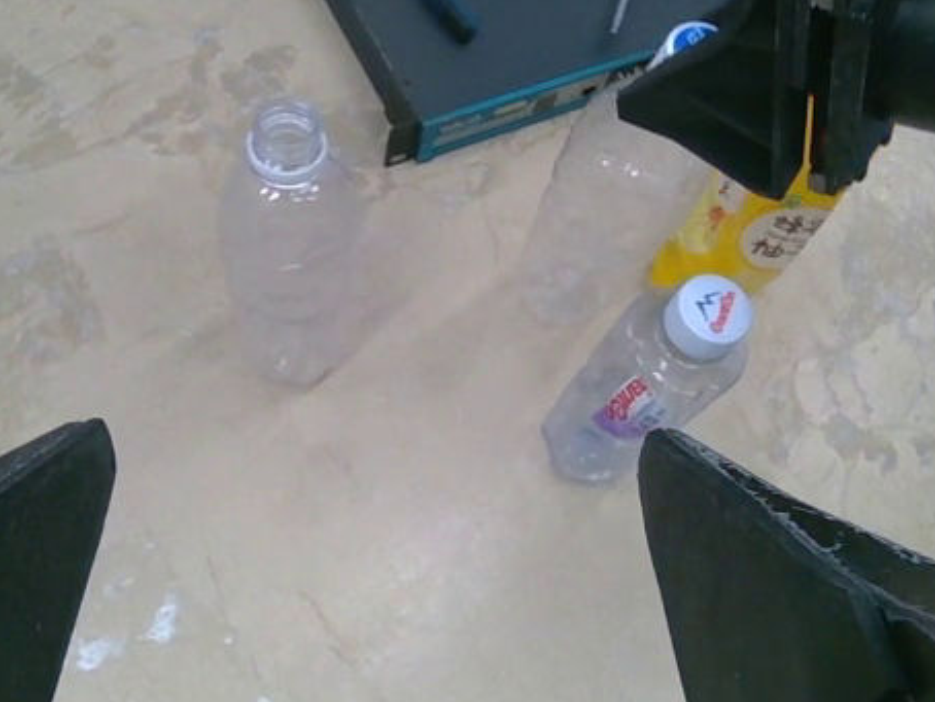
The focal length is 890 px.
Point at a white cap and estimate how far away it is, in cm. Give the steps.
Position in the image: (705, 318)
Endpoints: (677, 347), (738, 286)
Apparent size = sqrt((738 - 677)**2 + (347 - 286)**2) = 86 px
True size ~ 3.5 cm
Depth = focal length * true size / apparent size = 890 * 3.5 / 86 = 36.2 cm
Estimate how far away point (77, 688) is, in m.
0.434
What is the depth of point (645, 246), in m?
0.449
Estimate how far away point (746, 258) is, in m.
0.486
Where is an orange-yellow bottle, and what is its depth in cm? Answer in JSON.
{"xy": [742, 235], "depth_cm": 47.5}
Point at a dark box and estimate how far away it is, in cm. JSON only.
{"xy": [462, 91], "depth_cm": 57.0}
